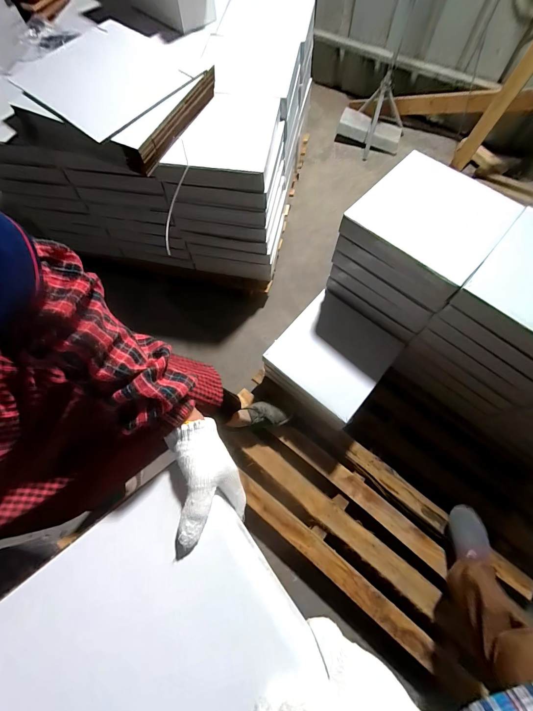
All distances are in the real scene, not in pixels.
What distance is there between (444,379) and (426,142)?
128.5 cm

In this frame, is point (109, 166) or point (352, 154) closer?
point (109, 166)

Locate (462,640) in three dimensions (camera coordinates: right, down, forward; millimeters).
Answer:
(519, 753, 785)

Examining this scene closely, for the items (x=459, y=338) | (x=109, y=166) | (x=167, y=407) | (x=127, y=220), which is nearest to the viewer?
(x=167, y=407)

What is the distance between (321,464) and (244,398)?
333 mm

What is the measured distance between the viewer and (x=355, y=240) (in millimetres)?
745

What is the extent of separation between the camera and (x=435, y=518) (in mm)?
892

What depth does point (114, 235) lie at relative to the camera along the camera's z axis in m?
1.138

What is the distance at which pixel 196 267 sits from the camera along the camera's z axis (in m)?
1.222

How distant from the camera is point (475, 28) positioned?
3.931 ft

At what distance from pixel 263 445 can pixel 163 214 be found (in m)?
0.828

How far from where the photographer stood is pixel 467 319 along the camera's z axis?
69.4 centimetres

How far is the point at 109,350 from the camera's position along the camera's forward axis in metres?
0.287

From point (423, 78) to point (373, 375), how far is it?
4.894ft

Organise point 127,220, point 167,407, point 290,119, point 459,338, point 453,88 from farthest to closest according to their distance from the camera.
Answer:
point 453,88 → point 127,220 → point 290,119 → point 459,338 → point 167,407

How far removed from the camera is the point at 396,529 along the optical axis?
0.892 metres

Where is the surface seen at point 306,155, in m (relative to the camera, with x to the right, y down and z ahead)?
(0.204, -1.006, 1.496)

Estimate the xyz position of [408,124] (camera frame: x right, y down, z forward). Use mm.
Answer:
(747, -1213, 1563)

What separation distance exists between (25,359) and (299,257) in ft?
4.219

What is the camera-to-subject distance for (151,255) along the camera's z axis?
3.975 ft

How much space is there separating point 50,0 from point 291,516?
2.692 meters

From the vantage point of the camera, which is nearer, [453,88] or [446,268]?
[446,268]
